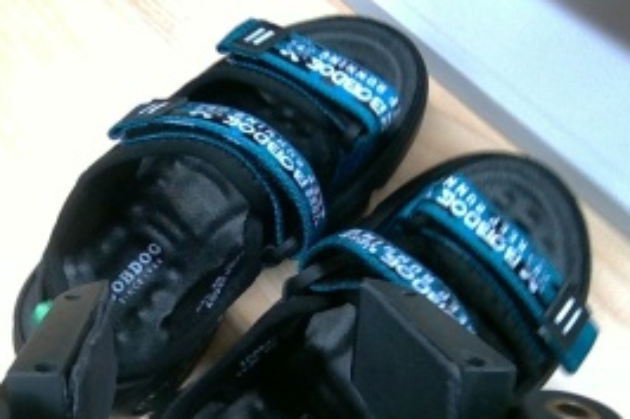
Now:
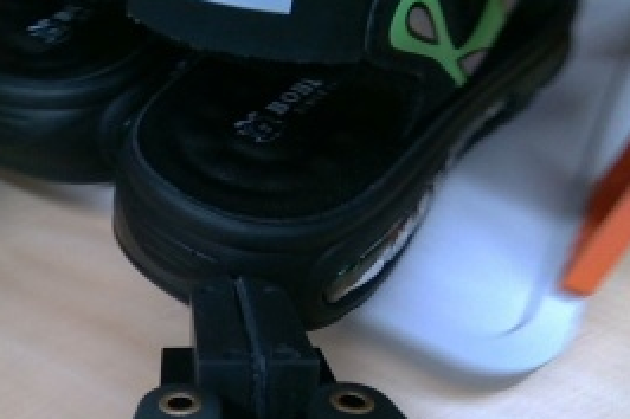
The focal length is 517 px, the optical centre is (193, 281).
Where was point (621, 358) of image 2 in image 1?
out of view
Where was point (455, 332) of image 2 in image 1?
out of view
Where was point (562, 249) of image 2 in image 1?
out of view
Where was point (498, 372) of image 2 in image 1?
out of view
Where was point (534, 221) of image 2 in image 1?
out of view
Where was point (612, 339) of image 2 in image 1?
out of view
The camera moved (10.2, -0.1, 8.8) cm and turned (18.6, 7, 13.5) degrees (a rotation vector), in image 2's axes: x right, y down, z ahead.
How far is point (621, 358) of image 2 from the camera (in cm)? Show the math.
Same point in image 1: out of view, so can't triangulate
Depth ≈ 12.9 cm
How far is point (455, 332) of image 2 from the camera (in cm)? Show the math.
Same point in image 1: out of view, so can't triangulate
Depth ≈ 12.4 cm
